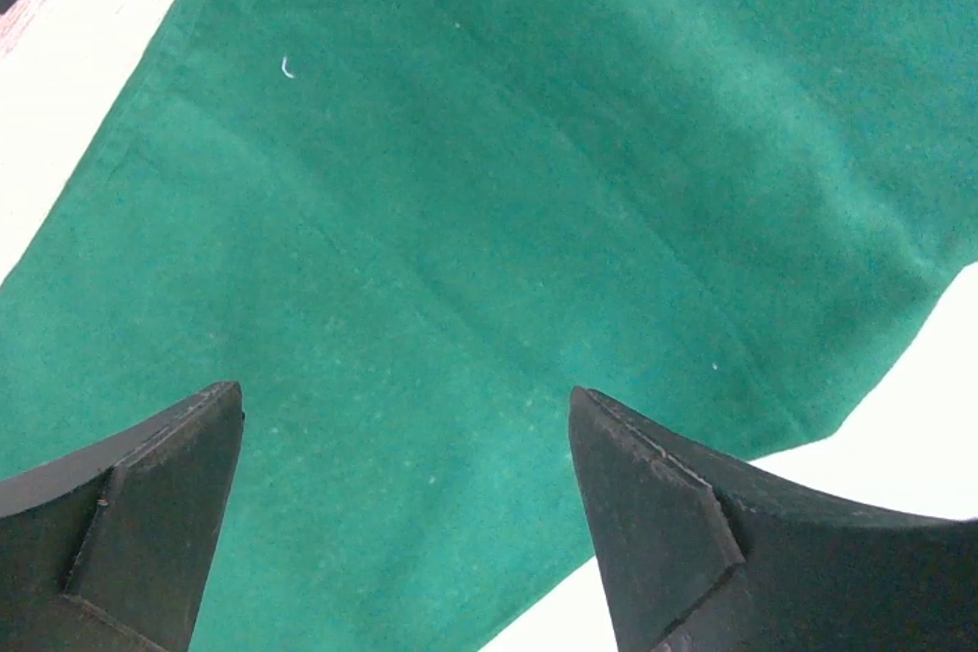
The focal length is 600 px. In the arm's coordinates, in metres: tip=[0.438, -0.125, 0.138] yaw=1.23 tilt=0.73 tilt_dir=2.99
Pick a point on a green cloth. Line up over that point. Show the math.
Green cloth: at (639, 194)
Going straight down, the gripper lands at: (451, 326)
Gap right in the image ≈ 0.068 m
Gap up in the image ≈ 0.052 m
Image right, in the arm's axes = (cos(yaw), sin(yaw)) = (cos(1.23), sin(1.23)) = (0.334, 0.942)
Image up, in the arm's axes = (-sin(yaw), cos(yaw)) = (-0.942, 0.334)
Move = gap right · image right + gap up · image up = 0.068 · (0.334, 0.942) + 0.052 · (-0.942, 0.334) = (-0.026, 0.081) m
New position = tip + move = (0.438, -0.125) + (-0.026, 0.081) = (0.412, -0.044) m
Distance to move = √((-0.026)² + 0.081²) = 0.085 m
Lined up before the move (within 0.02 m)? 0.085 ≥ 0.02, so no
